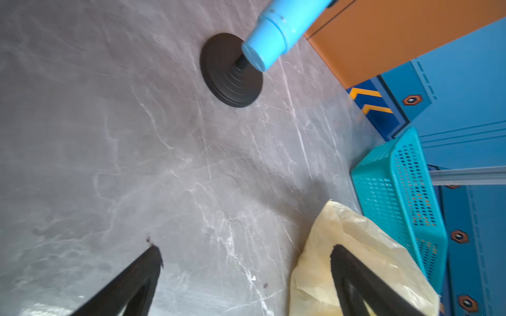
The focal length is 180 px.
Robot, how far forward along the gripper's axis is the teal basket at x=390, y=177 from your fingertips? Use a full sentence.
The approach depth from the fingertips to the teal basket at x=390, y=177 is about 26 centimeters.

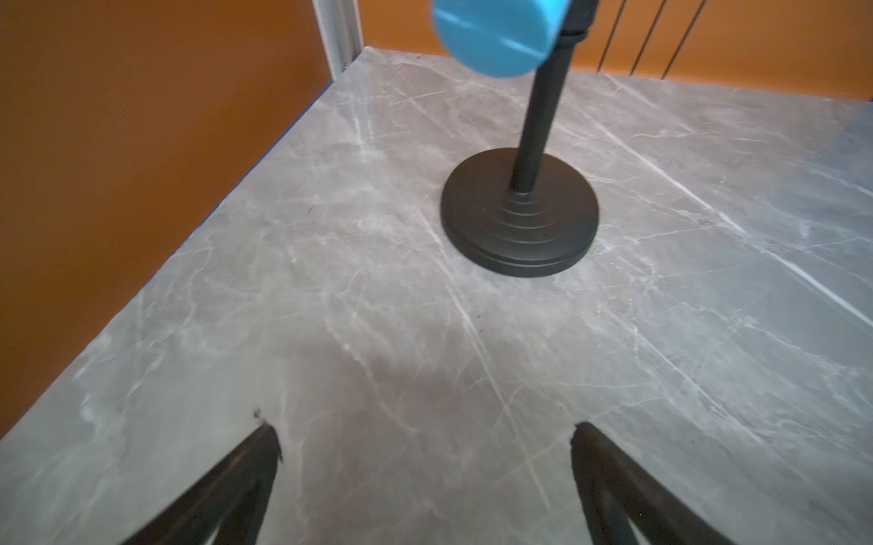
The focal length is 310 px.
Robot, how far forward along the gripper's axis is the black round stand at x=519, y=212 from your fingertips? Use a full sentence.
The approach depth from the fingertips to the black round stand at x=519, y=212 is about 14 centimeters.

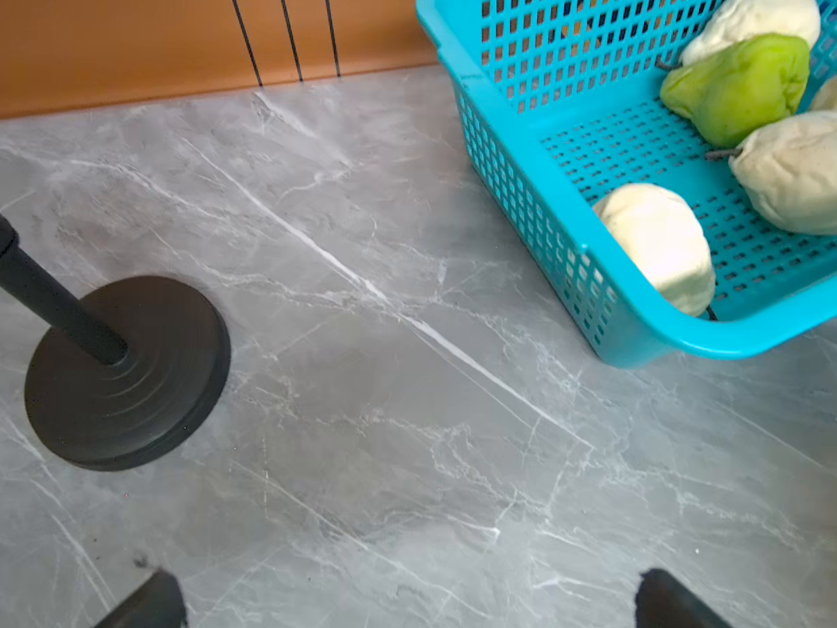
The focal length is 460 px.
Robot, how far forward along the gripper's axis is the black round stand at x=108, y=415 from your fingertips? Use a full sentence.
The approach depth from the fingertips to the black round stand at x=108, y=415 is about 15 centimeters.

